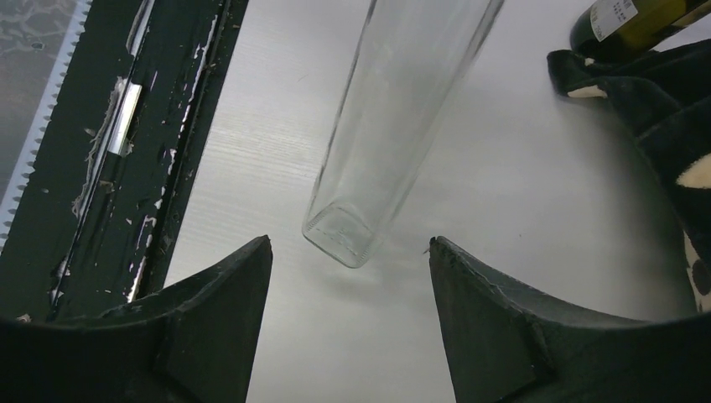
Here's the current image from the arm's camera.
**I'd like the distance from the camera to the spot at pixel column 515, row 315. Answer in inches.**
Approx. 2.8 inches.

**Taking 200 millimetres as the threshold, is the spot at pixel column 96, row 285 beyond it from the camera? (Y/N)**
Y.

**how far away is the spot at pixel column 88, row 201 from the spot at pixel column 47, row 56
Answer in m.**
Approx. 0.144 metres.

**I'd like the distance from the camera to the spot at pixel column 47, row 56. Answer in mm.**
Approx. 335 millimetres.

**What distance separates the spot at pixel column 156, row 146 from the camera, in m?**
Approx. 0.338 metres.

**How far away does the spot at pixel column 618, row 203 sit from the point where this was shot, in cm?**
Approx. 39.1 centimetres.

